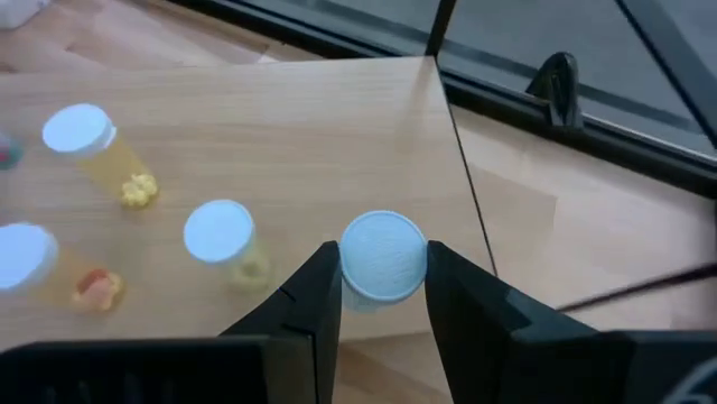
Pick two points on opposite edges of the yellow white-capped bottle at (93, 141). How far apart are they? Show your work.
True span ~ 6.3 cm
Endpoints: (56, 113), (157, 191)
Span in pixels = sqrt((157 - 56)**2 + (191 - 113)**2) = 128 px
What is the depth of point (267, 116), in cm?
24.5
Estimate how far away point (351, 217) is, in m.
0.212
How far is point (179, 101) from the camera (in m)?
0.248
